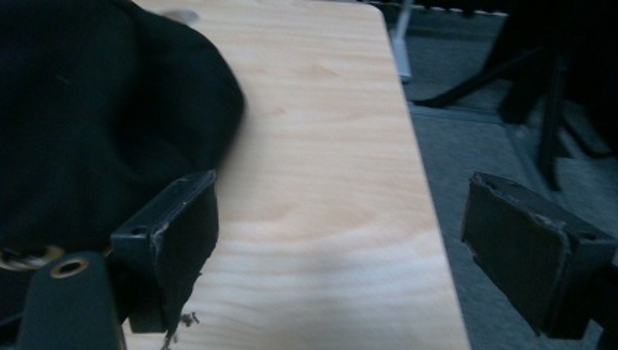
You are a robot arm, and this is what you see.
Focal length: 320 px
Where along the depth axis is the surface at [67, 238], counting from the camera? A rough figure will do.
155 millimetres.
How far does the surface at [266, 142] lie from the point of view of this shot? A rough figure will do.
244 millimetres.
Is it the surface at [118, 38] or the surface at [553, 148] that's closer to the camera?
The surface at [118, 38].
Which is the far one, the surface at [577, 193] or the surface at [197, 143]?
The surface at [577, 193].
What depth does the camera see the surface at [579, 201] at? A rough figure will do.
995 millimetres.
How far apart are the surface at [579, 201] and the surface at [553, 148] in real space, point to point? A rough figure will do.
188 millimetres.
